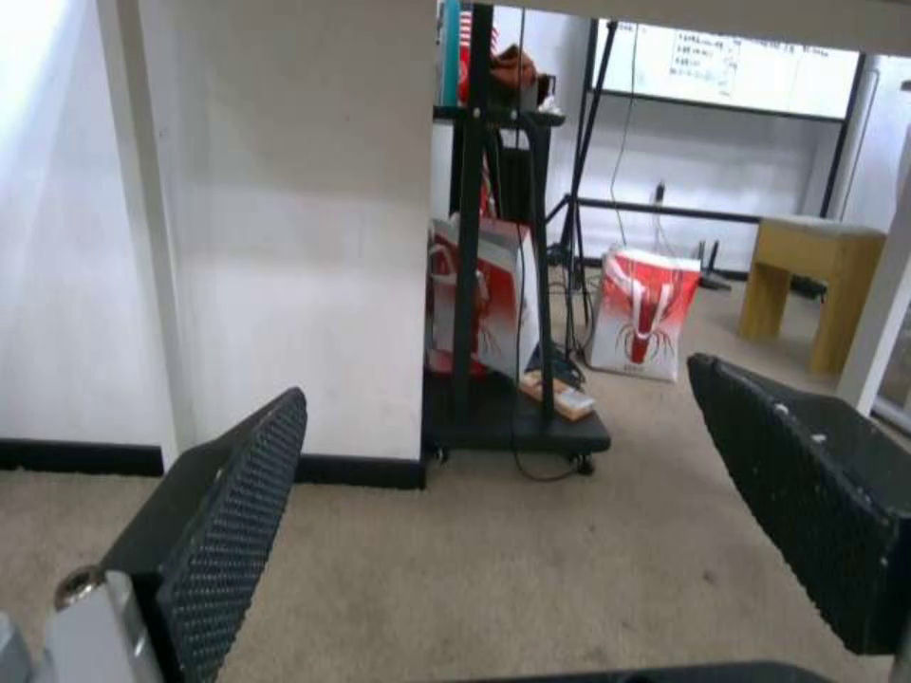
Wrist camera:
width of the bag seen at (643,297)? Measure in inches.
It's about 10.9 inches across.
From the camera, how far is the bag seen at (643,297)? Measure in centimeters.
That's 144.7 centimeters.
